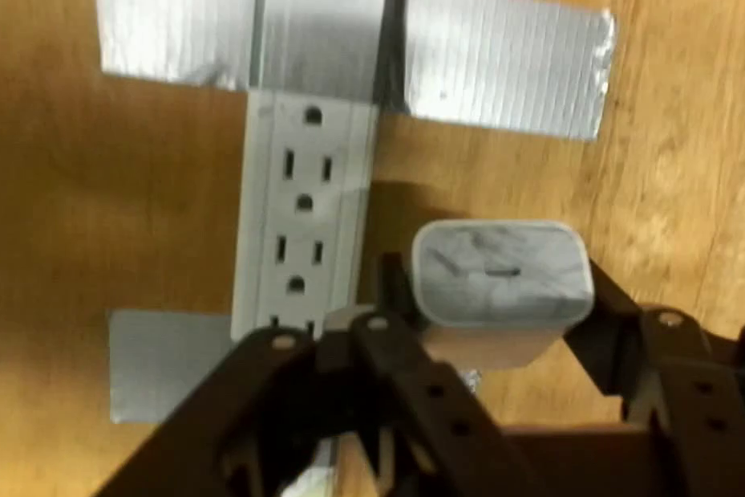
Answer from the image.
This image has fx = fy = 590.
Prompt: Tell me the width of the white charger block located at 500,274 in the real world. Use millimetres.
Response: A grasp on the white charger block located at 500,274 requires a jaw opening of about 43mm.

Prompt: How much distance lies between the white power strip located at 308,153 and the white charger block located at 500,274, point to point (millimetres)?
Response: The straight-line distance between the white power strip located at 308,153 and the white charger block located at 500,274 is 87mm.

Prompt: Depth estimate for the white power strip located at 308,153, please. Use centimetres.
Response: The white power strip located at 308,153 has a depth from the camera of 19.8cm.

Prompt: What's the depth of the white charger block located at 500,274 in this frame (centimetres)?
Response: Relative to the camera, the white charger block located at 500,274 sits at a depth of 14.4cm.

